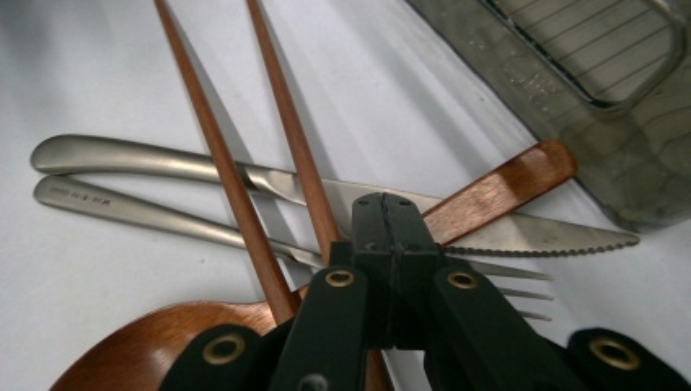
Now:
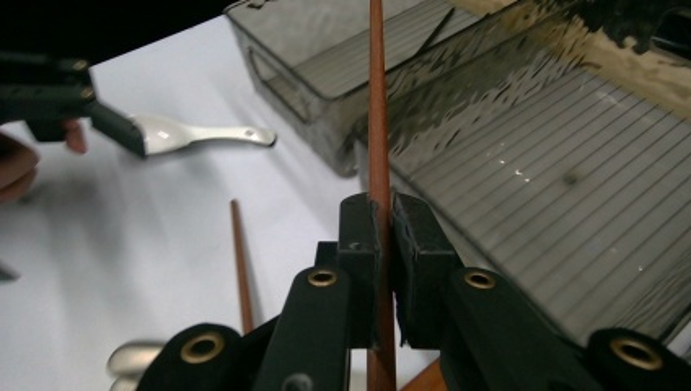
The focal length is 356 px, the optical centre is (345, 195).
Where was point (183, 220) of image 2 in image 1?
[142, 0]
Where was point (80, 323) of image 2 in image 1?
[0, 116]
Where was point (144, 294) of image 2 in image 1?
[85, 85]
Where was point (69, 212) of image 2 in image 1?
out of view
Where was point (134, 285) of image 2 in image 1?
[72, 75]
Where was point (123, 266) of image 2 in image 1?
[58, 52]
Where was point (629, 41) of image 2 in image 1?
out of view
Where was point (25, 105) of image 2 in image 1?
moved
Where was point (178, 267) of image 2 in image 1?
[132, 56]
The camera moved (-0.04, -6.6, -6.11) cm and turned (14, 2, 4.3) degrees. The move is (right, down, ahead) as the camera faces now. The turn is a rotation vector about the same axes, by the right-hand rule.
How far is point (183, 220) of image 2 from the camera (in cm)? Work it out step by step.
Match in image 1: (142, 0)
Lens distortion: small
Without the rotation = (142, 0) rotated by (-14, -2, -4.3) degrees = (134, 113)
Shift in y = 113 - 220 = -107 px
Pixels from centre = 113 - 195 = -82 px
Depth = (focal length * move down - pixels from centre * move ahead) / shift = (356 * (-6.6) - (-82) * (-6.11)) / (-107) = (-2349.6 - 501.02) / (-107) = -2850.62 / (-107) = 26.6 cm
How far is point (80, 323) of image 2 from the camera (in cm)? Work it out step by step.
Match in image 1: (0, 116)
Lens distortion: small
Without the rotation = (0, 116) rotated by (-14, -2, -4.3) degrees = (-21, 230)
Shift in x = -21 - 80 = -101 px
Pixels from centre = -21 - 345 = -366 px
Depth = (focal length * move right - pixels from centre * move ahead) / shift = (356 * (-0.04) - (-366) * (-6.11)) / (-101) = (-14.24 - 2236.26) / (-101) = -2250.5 / (-101) = 22.3 cm
